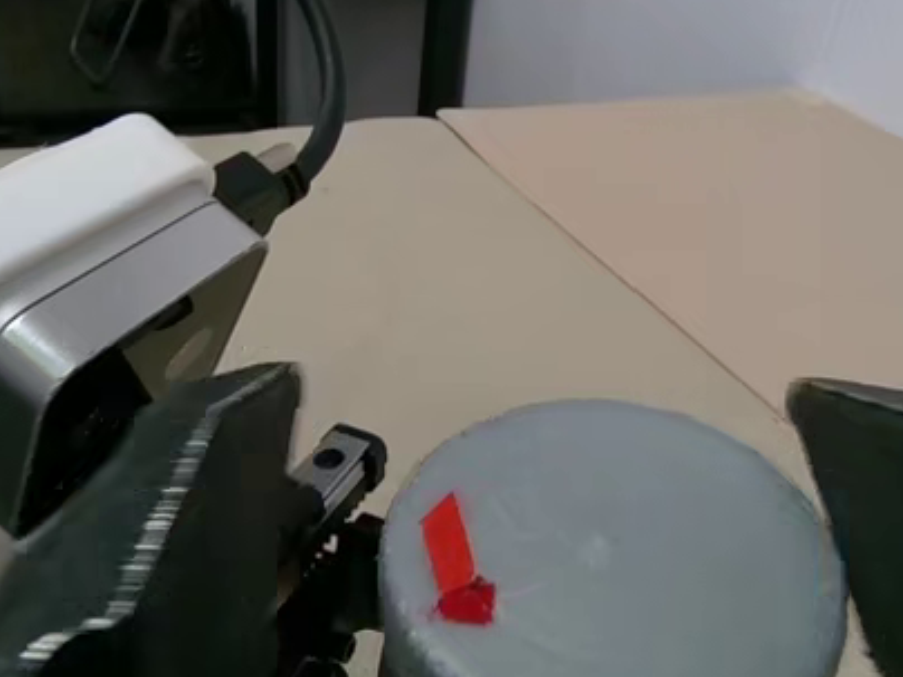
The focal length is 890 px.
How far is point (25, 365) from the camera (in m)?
0.102
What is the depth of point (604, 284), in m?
0.486
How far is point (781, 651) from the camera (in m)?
0.076
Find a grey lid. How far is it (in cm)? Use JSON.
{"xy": [609, 588], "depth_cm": 8.1}
